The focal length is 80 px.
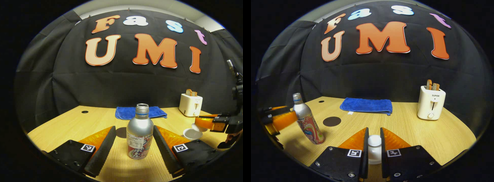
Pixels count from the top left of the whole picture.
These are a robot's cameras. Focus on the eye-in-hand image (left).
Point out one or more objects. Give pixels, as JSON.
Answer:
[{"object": "water bottle", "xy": [139, 136]}, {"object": "open teacup", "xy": [192, 133]}]

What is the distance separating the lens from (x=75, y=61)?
0.628 meters

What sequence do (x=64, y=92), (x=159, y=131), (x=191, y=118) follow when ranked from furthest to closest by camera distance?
(x=64, y=92)
(x=191, y=118)
(x=159, y=131)

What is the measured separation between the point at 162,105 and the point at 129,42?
700 millimetres

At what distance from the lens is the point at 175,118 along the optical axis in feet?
1.483

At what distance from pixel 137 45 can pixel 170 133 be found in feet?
2.260

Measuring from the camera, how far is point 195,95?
0.465 metres

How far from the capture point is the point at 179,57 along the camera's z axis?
0.524 meters

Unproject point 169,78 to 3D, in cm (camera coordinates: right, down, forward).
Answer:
(40.4, -12.7, 59.1)

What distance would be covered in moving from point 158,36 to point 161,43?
97mm

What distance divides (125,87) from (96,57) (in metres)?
0.387

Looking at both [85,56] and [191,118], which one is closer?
[191,118]

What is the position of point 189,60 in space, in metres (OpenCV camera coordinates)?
(0.625, -0.338, 0.509)

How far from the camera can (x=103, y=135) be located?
0.112m

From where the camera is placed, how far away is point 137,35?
52.9 cm

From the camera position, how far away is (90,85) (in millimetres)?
670

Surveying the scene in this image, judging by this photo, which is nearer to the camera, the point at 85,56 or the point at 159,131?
the point at 159,131

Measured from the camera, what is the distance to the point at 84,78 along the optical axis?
65.8cm
